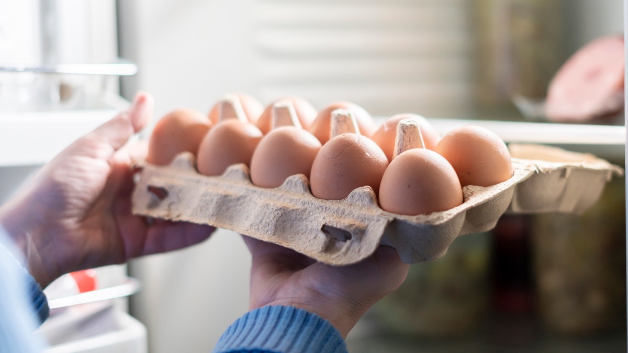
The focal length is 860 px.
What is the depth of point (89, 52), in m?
0.803
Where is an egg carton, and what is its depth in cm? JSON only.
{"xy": [363, 209], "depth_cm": 48.6}
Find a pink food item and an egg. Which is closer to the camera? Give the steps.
Pink food item: at (588, 83), depth ≈ 77.2 cm
Egg: at (346, 162), depth ≈ 50.3 cm
Comparison: 50.3 < 77.2
Closer: egg
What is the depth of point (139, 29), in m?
0.816
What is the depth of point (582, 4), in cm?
95.9
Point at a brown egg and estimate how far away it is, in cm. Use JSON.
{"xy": [419, 184], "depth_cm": 47.0}
